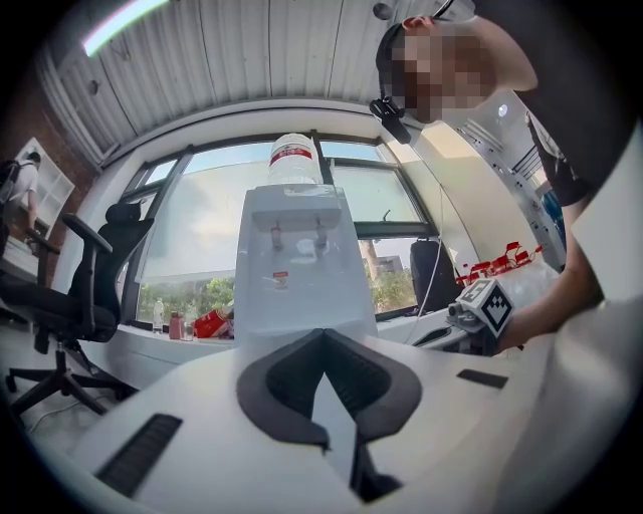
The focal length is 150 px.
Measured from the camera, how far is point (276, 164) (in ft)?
1.788

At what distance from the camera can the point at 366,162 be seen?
141.9 cm

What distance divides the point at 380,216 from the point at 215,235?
1.316 meters

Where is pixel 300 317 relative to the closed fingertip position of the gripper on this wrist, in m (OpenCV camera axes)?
(-0.050, 0.077, 0.196)

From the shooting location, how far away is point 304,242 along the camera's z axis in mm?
388

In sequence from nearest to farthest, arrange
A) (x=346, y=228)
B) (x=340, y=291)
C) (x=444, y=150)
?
(x=340, y=291) → (x=346, y=228) → (x=444, y=150)

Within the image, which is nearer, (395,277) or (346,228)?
(346,228)

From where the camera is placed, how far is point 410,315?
2.589 feet

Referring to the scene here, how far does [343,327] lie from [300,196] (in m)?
0.350

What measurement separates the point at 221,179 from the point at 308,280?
1.555 m

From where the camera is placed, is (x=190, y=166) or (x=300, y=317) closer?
(x=300, y=317)

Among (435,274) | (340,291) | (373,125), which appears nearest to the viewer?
(340,291)

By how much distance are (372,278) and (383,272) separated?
0.107 m

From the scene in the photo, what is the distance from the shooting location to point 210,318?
596 millimetres

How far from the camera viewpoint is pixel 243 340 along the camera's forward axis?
9.92 inches

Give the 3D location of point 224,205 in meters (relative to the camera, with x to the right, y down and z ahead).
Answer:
(-0.820, -0.436, 1.127)

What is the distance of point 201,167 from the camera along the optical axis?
4.353 ft

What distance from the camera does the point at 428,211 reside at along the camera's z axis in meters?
1.204

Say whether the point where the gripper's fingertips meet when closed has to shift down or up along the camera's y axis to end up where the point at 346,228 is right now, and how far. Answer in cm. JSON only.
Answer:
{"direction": "up", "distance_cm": 12.8}

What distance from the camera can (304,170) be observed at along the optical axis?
531 millimetres

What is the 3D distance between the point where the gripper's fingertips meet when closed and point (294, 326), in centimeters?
21.5

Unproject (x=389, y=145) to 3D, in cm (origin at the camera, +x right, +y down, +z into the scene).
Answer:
(86.5, -141.4, 156.9)

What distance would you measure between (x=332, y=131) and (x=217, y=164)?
4.772ft

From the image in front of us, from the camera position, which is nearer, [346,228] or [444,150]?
[346,228]

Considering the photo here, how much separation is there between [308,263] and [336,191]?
9.32 inches

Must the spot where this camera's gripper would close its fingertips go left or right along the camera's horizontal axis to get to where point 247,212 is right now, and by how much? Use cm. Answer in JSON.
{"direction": "left", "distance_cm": 20.2}

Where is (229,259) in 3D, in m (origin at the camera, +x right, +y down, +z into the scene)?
(-0.631, 0.022, 0.954)
